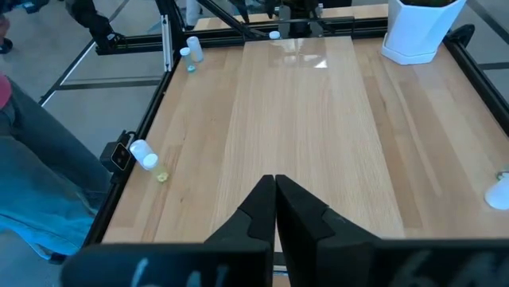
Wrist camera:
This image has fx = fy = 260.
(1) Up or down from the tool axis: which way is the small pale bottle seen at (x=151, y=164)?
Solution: down
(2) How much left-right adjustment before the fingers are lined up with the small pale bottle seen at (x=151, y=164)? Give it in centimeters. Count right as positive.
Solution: -19.2
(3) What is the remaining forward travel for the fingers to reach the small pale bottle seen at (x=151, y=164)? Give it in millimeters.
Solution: 316
